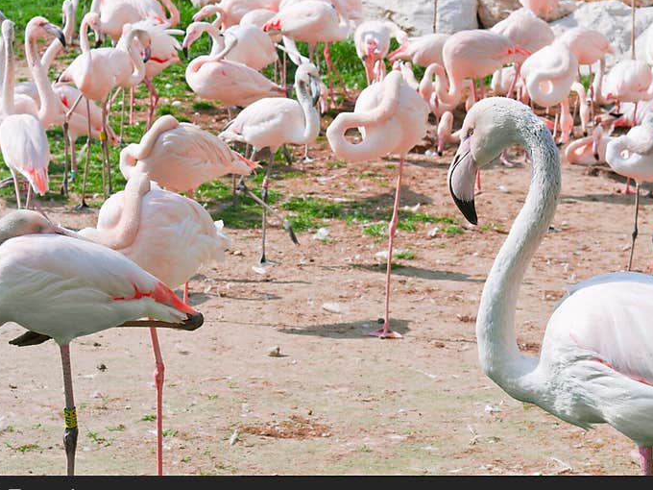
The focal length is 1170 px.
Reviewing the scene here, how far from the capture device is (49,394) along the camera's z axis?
5498 millimetres

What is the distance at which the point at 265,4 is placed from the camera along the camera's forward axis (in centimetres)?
1225

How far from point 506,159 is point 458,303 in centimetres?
361

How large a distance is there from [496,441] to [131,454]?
5.04ft

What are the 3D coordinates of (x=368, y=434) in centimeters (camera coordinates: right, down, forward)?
(18, 82, 510)

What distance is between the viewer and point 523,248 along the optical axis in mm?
3664

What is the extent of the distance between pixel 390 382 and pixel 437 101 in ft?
17.6

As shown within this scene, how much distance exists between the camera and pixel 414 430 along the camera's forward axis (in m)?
5.17

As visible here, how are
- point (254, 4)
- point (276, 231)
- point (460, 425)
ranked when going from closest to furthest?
point (460, 425) → point (276, 231) → point (254, 4)

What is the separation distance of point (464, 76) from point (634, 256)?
2455 millimetres

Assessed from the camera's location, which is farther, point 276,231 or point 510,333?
point 276,231

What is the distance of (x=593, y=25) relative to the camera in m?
12.4

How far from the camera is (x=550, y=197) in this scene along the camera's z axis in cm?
366

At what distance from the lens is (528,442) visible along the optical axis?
4991 millimetres

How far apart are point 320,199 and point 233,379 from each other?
380 cm

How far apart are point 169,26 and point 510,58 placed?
131 inches

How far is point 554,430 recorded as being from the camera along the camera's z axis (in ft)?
16.8

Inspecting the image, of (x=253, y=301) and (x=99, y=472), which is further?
(x=253, y=301)

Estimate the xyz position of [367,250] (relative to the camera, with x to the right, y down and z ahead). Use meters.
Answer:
(0.29, 0.04, 8.32)

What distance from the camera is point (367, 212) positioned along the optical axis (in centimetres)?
921

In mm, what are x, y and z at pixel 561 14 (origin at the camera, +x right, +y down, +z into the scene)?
(2580, -2527, 12821)
